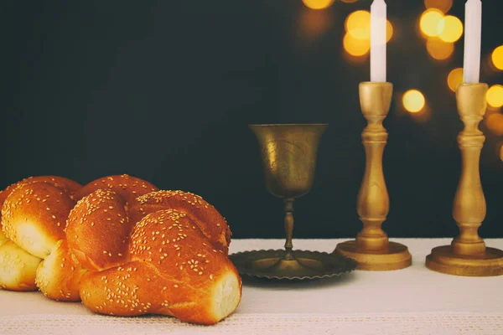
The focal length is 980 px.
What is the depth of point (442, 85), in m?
1.29
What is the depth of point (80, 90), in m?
1.29
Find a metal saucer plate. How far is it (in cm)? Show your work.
Position in the image: (291, 268)
Edge pixels: (229, 258), (356, 266)
Size in the image = √((356 - 229)² + (266 - 258)²) = 127 px
Physical size ≈ 14.0 cm
Depth = focal length × physical size / size in the image = 980 × 14.0 / 127 = 108.0 cm
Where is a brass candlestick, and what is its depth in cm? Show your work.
Position in the image: (374, 189)
Edge pixels: (374, 82), (375, 270)
Size in the image = √((375 - 374)² + (270 - 82)²) = 188 px
Physical size ≈ 21.6 cm
Depth = focal length × physical size / size in the image = 980 × 21.6 / 188 = 112.6 cm
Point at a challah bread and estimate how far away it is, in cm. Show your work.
Position in the image: (166, 275)
Edge pixels: (82, 280), (236, 271)
Size in the image = √((236 - 82)² + (280 - 271)²) = 154 px
Physical size ≈ 14.3 cm
Depth = focal length × physical size / size in the image = 980 × 14.3 / 154 = 91.0 cm
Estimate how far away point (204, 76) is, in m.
1.28
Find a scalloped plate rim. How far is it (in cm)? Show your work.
Position in the image: (294, 277)
Edge pixels: (230, 260), (356, 267)
Size in the image = √((356 - 230)² + (267 - 260)²) = 126 px
Physical size ≈ 13.4 cm
Depth = focal length × physical size / size in the image = 980 × 13.4 / 126 = 104.2 cm
